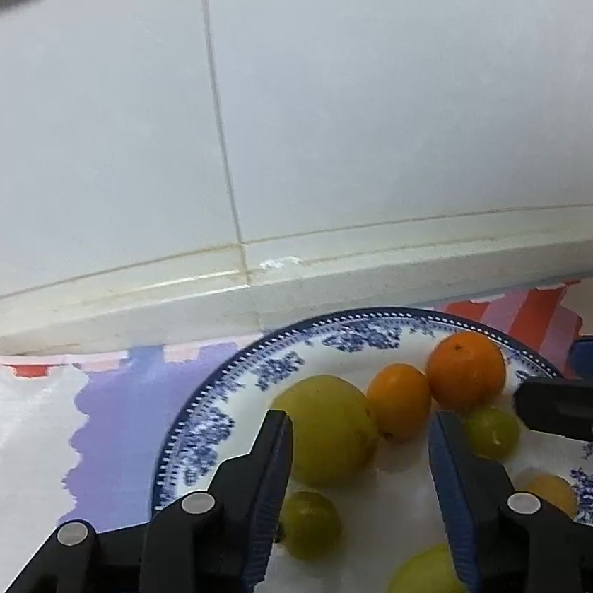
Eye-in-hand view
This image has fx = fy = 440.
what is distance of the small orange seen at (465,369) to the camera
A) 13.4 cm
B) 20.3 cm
B
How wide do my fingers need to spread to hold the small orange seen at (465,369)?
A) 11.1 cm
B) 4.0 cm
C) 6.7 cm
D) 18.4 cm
B
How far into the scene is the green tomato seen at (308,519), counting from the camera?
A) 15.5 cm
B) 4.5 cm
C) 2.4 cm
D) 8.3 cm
A
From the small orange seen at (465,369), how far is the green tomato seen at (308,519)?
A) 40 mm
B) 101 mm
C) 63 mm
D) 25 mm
B
